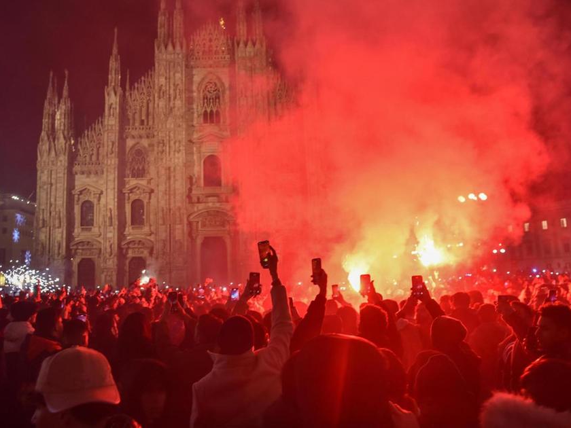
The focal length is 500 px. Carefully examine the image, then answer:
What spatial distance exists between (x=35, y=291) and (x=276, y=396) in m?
23.5

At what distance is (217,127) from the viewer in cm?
3763

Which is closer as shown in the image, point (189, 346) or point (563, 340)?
point (563, 340)

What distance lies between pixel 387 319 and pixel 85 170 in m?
35.8

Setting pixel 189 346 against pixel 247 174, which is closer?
pixel 189 346

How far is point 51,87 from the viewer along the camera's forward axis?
38.1m

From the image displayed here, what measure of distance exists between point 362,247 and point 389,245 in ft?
6.61

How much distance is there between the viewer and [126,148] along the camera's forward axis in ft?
123

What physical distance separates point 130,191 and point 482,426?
121 ft

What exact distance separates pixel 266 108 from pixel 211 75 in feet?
17.5

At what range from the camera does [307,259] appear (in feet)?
118

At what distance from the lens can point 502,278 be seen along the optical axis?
32559 millimetres

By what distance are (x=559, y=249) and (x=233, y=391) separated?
225ft

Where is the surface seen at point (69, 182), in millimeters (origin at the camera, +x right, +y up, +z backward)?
(-16059, 2357, -36516)

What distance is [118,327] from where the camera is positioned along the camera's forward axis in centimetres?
812

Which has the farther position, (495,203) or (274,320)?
(495,203)

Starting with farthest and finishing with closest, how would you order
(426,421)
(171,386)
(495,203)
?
(495,203) > (171,386) > (426,421)

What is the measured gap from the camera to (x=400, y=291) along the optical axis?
22.3 metres

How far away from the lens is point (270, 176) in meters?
36.9

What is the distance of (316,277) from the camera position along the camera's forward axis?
4.28m

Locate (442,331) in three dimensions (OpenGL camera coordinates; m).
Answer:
(1.30, -0.97, -4.29)

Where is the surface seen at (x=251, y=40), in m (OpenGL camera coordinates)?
(-2.61, 13.10, -37.97)

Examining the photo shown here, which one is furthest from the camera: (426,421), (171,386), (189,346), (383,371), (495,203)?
(495,203)
